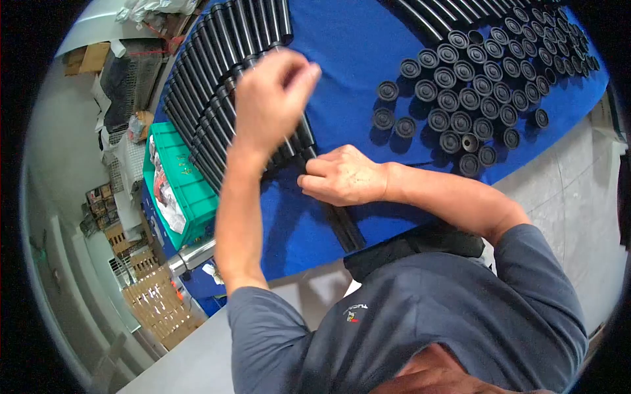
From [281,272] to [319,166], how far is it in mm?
390

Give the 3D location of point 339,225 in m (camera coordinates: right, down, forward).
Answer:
(0.025, 0.052, 0.399)

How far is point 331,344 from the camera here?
18.9 centimetres

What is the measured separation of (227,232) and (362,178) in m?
0.209

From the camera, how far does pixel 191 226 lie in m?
0.494

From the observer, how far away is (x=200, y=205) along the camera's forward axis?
49.1 centimetres

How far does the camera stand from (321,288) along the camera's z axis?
0.935m

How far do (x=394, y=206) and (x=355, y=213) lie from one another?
7.7 cm

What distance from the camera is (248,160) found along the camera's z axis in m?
0.213

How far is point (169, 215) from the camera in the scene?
1.916ft

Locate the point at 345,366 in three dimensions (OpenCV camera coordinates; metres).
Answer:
(0.020, 0.175, 0.156)

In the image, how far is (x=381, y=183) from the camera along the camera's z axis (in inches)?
11.34

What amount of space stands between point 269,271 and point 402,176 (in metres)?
0.484

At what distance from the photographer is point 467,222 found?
247 millimetres

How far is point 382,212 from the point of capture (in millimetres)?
373

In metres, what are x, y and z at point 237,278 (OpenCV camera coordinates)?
(-0.141, 0.124, 0.277)
